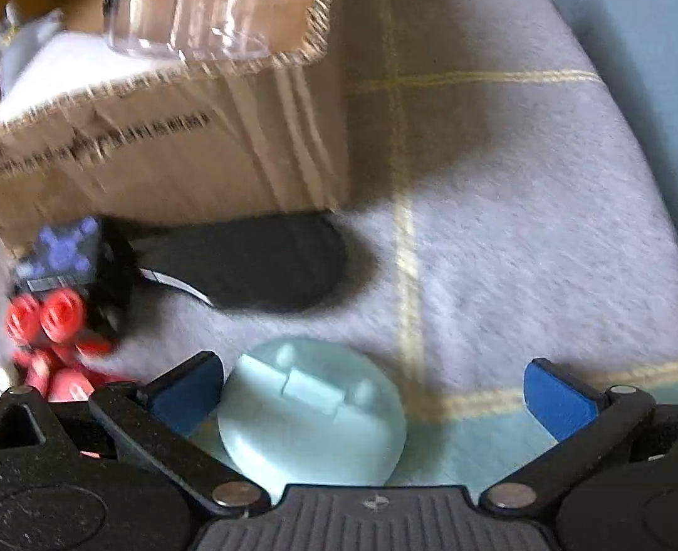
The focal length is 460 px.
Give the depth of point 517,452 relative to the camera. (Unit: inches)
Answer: 5.5 in
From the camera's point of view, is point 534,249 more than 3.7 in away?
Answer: yes
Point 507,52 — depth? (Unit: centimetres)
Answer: 21.7 cm
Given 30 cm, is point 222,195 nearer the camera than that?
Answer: yes
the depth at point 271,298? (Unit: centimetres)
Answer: 16.2 cm
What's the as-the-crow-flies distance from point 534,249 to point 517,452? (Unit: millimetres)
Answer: 77 mm
